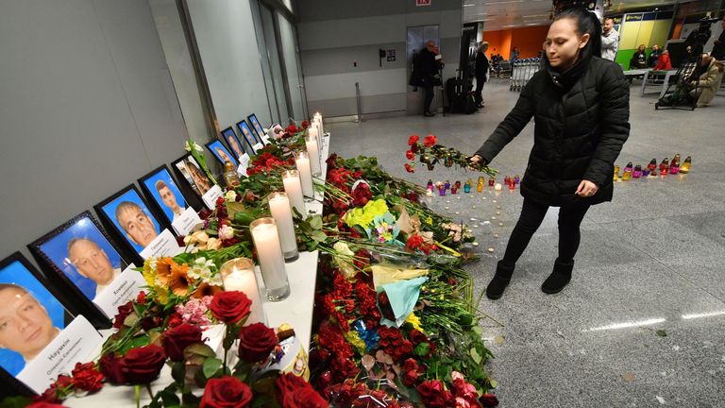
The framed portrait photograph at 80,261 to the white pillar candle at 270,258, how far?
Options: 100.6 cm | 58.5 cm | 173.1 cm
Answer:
58.5 cm
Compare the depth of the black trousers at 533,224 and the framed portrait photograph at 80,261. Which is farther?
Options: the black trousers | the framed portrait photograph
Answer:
the black trousers
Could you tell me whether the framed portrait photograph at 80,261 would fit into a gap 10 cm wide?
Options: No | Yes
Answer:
No
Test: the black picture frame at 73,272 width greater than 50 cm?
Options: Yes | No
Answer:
No
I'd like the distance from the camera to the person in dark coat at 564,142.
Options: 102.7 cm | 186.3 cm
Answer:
186.3 cm
